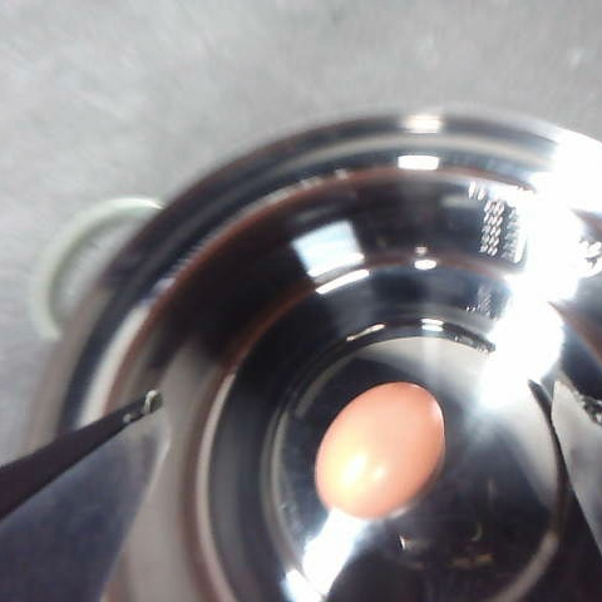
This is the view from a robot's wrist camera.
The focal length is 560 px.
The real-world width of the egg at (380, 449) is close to 5.9 cm.
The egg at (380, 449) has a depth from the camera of 20.7 cm.
